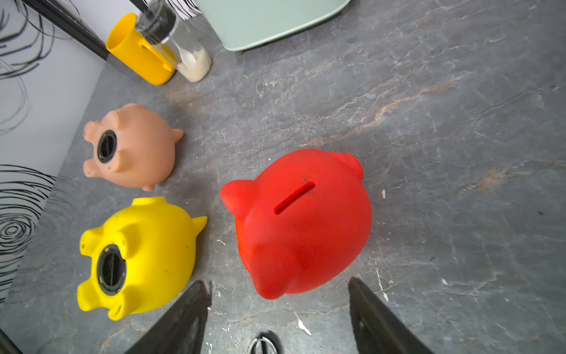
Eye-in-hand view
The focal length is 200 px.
Of pixel x=114, y=65 and pixel x=214, y=168, nearest the camera position is pixel x=214, y=168.
Pixel x=339, y=293 appears at a camera distance of 19.5 cm.
From where the picture was taken, pixel x=332, y=47 is about 28.4 cm away.
